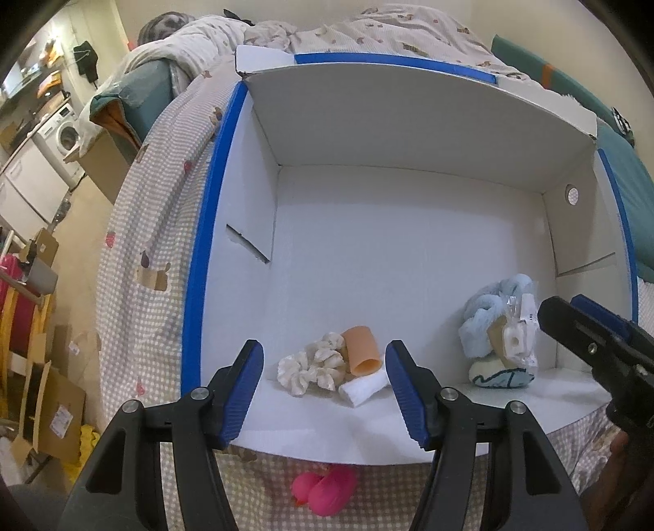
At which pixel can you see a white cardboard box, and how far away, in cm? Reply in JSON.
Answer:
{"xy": [204, 244], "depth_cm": 11.7}

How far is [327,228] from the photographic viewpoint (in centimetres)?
23.3

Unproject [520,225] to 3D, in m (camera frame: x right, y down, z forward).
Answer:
(0.219, -0.059, 0.215)

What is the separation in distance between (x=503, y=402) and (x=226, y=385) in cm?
18.8

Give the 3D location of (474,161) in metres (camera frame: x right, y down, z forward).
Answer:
(0.153, -0.118, 0.202)

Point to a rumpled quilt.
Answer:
(368, 36)

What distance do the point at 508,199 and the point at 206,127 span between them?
1.469ft

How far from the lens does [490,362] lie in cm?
16.7

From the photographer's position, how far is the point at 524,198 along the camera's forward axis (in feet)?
0.720

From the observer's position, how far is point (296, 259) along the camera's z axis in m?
0.231

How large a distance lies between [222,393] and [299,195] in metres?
0.207

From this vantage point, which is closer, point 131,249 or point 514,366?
point 514,366

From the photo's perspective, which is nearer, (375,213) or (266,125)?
(266,125)

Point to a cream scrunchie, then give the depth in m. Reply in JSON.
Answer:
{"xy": [310, 363], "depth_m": 0.193}

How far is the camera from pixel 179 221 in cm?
28.1

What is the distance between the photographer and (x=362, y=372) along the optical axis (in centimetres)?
16.5

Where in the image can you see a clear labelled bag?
(521,333)

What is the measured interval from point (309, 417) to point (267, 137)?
227 mm

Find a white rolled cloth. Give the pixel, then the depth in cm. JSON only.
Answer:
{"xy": [363, 387], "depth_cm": 16.1}

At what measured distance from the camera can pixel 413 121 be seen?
0.559ft

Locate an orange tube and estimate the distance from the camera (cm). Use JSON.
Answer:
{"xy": [362, 351], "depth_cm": 17.5}

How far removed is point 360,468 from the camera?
0.163 m

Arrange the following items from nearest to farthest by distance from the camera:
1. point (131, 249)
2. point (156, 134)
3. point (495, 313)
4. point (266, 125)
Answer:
point (495, 313)
point (266, 125)
point (131, 249)
point (156, 134)
